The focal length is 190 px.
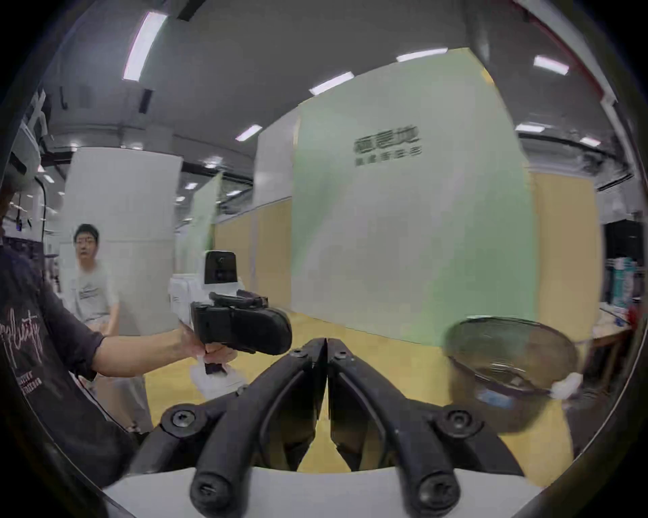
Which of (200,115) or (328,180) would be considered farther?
(200,115)

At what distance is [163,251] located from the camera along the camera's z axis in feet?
4.16

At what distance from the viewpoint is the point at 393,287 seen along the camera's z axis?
701 millimetres

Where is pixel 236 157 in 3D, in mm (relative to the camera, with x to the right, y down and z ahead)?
(-3047, -3547, 5660)

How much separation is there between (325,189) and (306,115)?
1.943 feet

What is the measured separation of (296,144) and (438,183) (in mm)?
864

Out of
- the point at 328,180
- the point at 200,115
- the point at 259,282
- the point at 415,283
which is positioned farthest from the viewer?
the point at 200,115

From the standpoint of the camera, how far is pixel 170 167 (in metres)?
1.24

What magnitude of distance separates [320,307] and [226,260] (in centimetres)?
75.1

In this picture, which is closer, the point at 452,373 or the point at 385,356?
the point at 452,373

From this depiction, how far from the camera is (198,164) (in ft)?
15.32

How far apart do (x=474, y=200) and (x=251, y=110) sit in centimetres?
610.3

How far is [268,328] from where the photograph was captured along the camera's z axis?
0.15 metres

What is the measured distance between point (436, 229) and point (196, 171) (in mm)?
6445

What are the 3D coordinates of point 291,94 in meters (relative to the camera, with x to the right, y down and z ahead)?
(-0.869, -4.430, 3.872)

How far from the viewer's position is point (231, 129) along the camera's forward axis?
184.72 inches

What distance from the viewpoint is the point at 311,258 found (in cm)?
95.9

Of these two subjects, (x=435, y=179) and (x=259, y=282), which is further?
(x=259, y=282)

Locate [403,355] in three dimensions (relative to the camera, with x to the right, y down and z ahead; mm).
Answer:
(272, 331, 572)

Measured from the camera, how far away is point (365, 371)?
72 millimetres

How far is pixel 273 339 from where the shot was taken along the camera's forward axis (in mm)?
148

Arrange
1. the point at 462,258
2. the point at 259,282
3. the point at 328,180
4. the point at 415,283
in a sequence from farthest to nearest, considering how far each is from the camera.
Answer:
1. the point at 259,282
2. the point at 328,180
3. the point at 415,283
4. the point at 462,258

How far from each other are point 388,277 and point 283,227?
669 millimetres
